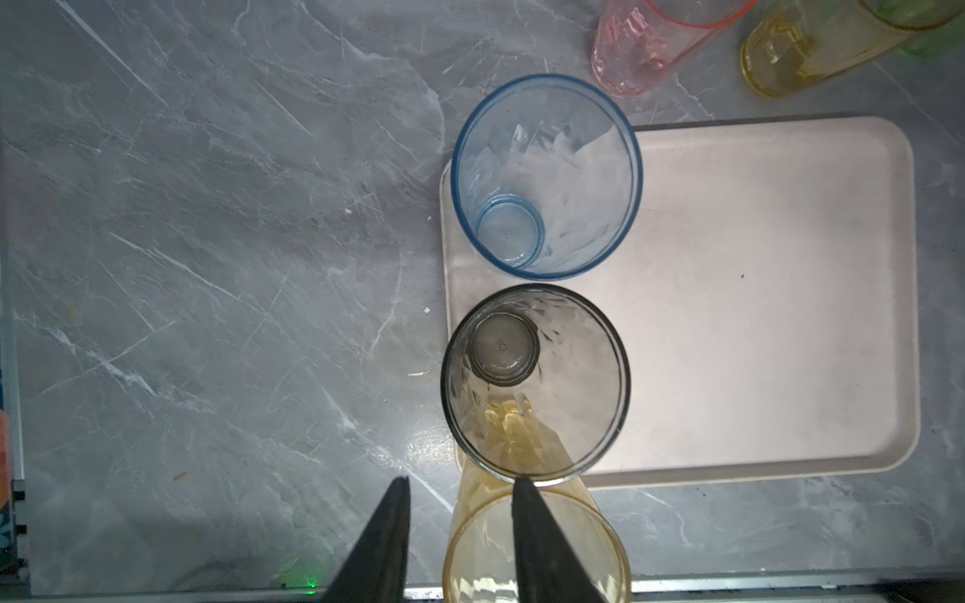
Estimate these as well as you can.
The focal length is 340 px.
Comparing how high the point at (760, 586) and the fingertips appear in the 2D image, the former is lower.
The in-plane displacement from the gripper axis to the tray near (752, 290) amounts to 25 cm right and 3 cm down.
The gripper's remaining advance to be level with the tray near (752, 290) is 20 cm.
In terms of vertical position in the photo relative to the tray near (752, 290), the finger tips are further down.
